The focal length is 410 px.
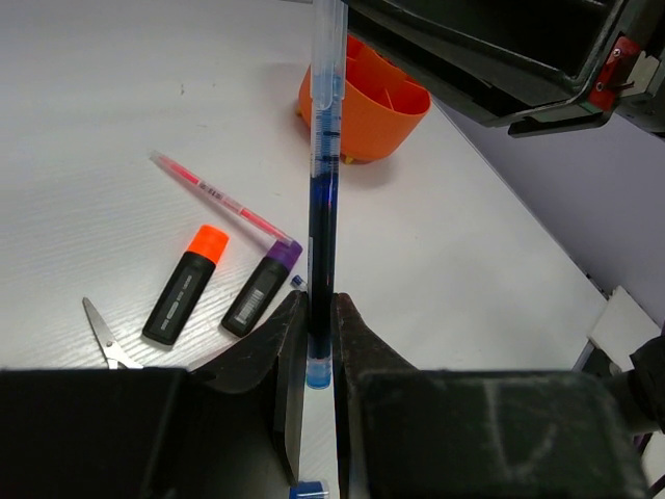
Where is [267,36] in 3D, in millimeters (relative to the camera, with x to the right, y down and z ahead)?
(-98, -315, 582)

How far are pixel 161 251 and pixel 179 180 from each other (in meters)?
0.08

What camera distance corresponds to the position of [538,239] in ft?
2.10

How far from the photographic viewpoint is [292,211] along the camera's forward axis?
42.0cm

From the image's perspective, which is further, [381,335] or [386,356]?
[381,335]

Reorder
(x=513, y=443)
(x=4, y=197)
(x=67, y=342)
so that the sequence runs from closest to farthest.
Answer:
(x=513, y=443)
(x=67, y=342)
(x=4, y=197)

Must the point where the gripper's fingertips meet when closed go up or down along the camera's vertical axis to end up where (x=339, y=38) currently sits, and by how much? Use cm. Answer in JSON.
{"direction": "up", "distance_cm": 8.2}

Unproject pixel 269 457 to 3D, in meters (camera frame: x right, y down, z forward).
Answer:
(-0.012, 0.036, 0.071)

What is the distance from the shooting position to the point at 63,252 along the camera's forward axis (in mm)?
290

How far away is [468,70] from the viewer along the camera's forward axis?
125 mm

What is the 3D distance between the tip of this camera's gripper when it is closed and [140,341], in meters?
0.19

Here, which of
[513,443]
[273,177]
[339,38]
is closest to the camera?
[513,443]

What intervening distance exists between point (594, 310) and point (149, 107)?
2.135 ft

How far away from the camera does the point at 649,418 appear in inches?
15.79

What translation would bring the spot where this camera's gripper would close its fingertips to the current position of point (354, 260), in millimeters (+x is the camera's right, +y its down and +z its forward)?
(26, -11, 275)

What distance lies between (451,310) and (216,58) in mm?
413

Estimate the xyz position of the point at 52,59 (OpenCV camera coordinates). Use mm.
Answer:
(-266, -184, 378)

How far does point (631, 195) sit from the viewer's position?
0.62 m

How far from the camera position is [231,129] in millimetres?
442

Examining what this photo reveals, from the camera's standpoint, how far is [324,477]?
290mm

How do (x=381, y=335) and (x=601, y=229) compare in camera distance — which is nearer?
(x=381, y=335)

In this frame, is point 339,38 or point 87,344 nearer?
point 339,38

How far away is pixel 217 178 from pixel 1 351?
0.22 metres

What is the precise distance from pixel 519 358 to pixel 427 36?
0.43 metres

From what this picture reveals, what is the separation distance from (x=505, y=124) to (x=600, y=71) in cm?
4.5

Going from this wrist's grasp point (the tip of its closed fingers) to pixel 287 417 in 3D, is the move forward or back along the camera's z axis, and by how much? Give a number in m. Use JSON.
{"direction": "back", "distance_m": 0.060}

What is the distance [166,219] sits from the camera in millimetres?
344
